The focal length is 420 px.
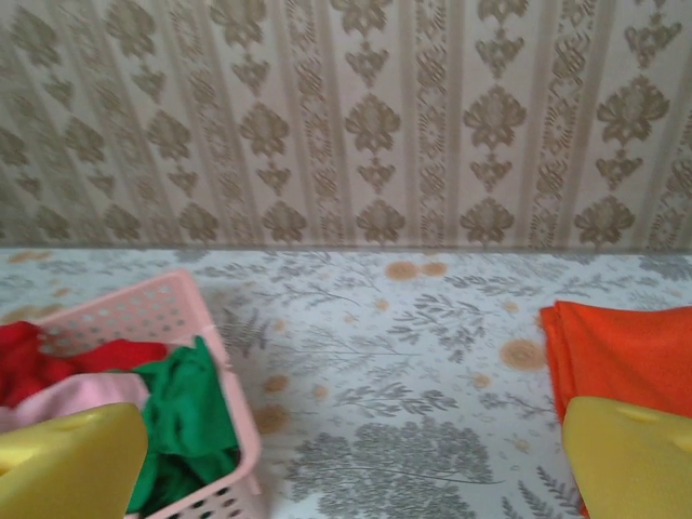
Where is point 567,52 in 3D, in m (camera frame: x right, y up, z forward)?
(0.224, 0.213, 0.429)

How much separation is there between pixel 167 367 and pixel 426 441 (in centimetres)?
21.6

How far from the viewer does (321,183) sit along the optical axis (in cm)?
56.9

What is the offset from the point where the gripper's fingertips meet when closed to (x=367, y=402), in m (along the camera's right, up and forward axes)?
(0.015, -0.092, 0.281)

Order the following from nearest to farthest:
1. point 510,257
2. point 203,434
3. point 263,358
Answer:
point 203,434 < point 263,358 < point 510,257

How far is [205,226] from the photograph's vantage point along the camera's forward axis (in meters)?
0.651

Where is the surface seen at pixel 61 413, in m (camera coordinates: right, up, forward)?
(-0.202, -0.108, 0.293)

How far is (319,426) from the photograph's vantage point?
0.359 metres

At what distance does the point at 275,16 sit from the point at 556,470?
1.670ft

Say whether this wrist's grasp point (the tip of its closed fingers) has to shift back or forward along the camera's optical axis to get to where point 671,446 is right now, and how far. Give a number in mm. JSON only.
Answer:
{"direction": "back", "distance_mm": 25}

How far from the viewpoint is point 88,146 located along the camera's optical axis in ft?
1.998

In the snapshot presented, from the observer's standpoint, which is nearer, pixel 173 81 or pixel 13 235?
pixel 173 81

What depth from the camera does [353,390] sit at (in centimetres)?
38.6

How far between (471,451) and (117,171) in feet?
1.974

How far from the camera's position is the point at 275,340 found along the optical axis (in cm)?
45.1

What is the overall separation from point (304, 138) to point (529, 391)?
1.263ft

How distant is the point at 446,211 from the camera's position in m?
0.558

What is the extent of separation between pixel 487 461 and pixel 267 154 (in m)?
0.436

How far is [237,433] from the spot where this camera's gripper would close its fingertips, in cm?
22.9

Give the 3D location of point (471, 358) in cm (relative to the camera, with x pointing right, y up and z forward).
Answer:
(11.7, -9.4, 40.1)

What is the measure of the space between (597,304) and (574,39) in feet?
0.892

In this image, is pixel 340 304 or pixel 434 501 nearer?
pixel 434 501

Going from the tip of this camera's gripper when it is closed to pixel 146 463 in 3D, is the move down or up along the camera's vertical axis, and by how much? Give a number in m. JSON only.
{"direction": "down", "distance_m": 0.089}

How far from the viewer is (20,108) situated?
1.953 ft

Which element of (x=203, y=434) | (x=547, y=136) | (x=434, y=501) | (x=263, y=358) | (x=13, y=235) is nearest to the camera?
(x=203, y=434)

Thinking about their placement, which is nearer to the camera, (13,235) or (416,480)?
(416,480)

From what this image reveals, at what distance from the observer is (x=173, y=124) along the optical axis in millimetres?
563
